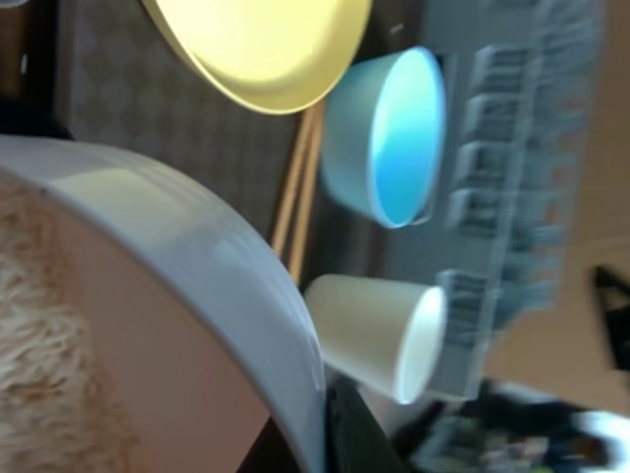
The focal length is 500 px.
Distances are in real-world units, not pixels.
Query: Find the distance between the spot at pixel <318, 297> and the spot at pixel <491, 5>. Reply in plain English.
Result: Around 10.9 inches.
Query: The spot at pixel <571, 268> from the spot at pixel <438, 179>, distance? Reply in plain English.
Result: That's roughly 27.4 inches.
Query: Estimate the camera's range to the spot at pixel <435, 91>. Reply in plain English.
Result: 14.3 inches from the camera.
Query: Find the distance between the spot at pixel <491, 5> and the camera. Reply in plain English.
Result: The depth is 15.8 inches.
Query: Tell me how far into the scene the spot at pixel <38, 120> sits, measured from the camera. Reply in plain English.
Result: 6.9 inches from the camera.
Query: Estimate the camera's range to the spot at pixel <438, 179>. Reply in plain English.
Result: Somewhere near 17.0 inches.
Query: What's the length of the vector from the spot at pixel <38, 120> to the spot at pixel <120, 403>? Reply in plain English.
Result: It's about 4.2 inches.
